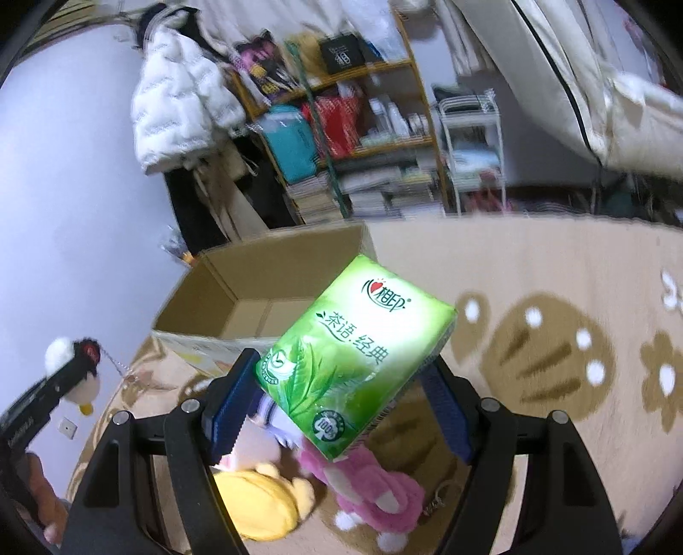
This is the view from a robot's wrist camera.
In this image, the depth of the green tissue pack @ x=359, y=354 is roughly 8.9 centimeters.
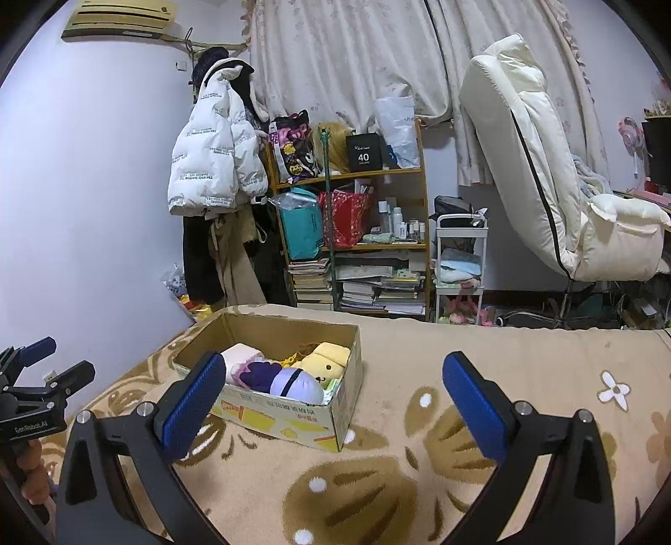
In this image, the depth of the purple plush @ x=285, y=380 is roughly 28.5 centimeters.
